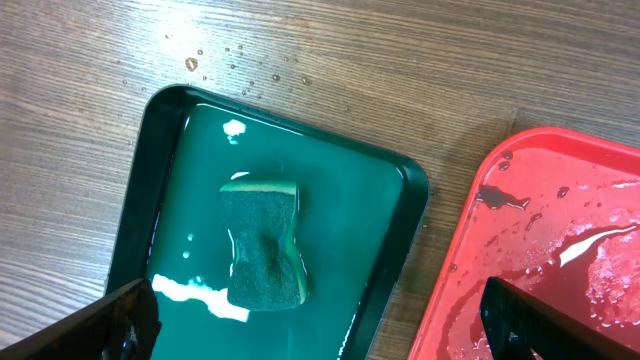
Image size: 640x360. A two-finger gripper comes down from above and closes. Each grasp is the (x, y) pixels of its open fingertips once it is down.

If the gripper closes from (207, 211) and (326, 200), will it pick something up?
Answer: Yes

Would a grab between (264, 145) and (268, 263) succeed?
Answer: No

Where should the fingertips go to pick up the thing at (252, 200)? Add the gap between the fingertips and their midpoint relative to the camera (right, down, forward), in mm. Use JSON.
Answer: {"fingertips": [[225, 238], [309, 238]], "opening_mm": 64, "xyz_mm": [-41, 43, 245]}

